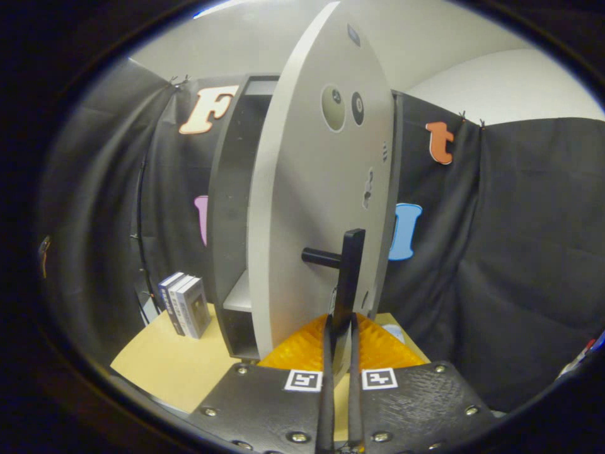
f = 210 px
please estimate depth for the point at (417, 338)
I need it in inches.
about 44.8 in
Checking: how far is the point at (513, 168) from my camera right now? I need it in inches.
about 21.7 in
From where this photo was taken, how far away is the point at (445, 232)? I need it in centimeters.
about 90.8 cm
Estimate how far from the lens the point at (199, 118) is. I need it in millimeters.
about 740 mm
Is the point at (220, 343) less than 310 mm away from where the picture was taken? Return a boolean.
false
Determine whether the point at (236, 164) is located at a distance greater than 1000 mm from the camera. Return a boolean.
false
